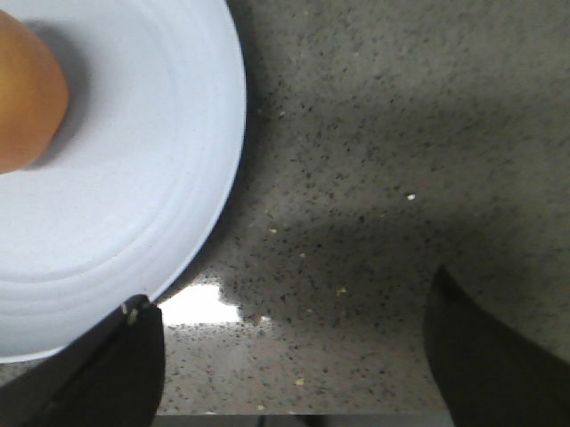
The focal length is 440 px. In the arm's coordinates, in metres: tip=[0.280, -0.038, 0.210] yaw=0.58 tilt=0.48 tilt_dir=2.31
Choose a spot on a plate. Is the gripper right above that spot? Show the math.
Plate: at (134, 204)
Where the gripper would land: (308, 290)
Gap right in the picture ≈ -0.086 m
Gap up in the picture ≈ 0.044 m
Picture right, in the arm's axes = (cos(yaw), sin(yaw)) = (cos(0.58), sin(0.58)) = (0.836, 0.548)
Picture up, in the arm's axes = (-sin(yaw), cos(yaw)) = (-0.548, 0.836)
Move = gap right * picture right + gap up * picture up = -0.086 * (0.836, 0.548) + 0.044 * (-0.548, 0.836) = (-0.096, -0.010) m
Goal = tip + move = (0.280, -0.038) + (-0.096, -0.010) = (0.184, -0.048) m
Length of the move = sqrt((-0.096)^2 + (-0.010)^2) = 0.097 m
Lined up (within 0.02 m)? 0.097 >= 0.02, so no
